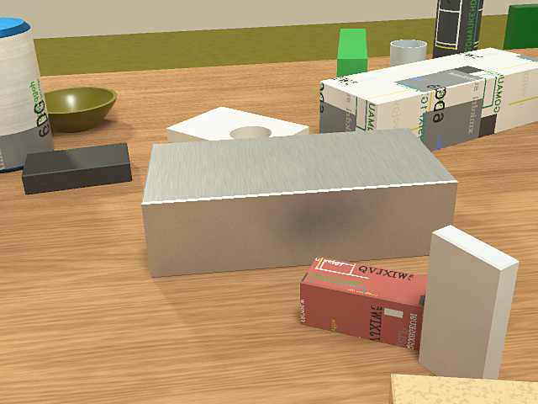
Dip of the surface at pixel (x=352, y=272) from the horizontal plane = 0°
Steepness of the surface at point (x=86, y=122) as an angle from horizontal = 47°
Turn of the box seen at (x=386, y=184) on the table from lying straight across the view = 6°
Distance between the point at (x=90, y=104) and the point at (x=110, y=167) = 17.4 cm
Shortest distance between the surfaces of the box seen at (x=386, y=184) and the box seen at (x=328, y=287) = 3.1 cm
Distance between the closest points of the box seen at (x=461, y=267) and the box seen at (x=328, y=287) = 0.5 cm
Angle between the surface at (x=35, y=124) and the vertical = 0°
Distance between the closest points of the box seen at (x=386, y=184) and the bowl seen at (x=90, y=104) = 16.7 cm
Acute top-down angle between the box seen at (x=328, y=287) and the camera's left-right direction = 22°
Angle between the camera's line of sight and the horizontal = 27°
